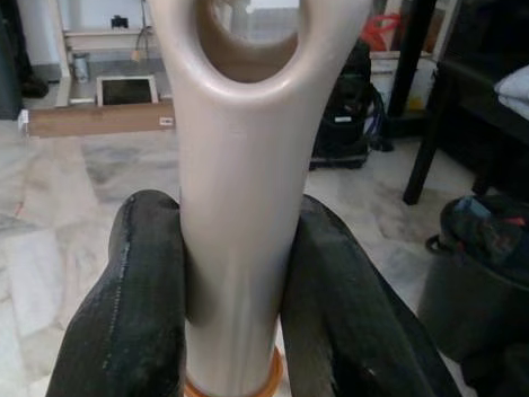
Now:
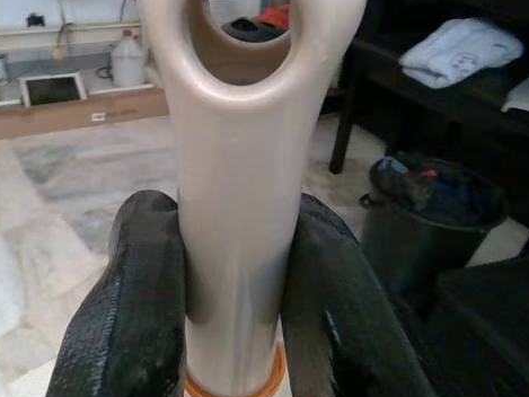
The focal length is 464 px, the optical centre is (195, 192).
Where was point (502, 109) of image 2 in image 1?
out of view
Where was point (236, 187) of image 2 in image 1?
moved
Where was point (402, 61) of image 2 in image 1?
[498, 87]
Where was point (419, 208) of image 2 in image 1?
[495, 261]
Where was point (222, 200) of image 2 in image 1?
moved
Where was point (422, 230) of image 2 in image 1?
[496, 288]
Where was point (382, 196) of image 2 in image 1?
[453, 242]
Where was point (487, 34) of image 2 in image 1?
out of view
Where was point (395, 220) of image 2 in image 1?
[464, 271]
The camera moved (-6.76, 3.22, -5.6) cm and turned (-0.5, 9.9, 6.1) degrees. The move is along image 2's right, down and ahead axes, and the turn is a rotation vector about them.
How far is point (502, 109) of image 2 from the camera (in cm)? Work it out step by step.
Same point in image 1: out of view, so can't triangulate
Depth ≈ 91.4 cm
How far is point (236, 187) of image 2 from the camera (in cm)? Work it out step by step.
Same point in image 1: it moved, so can't triangulate
Depth ≈ 6.9 cm
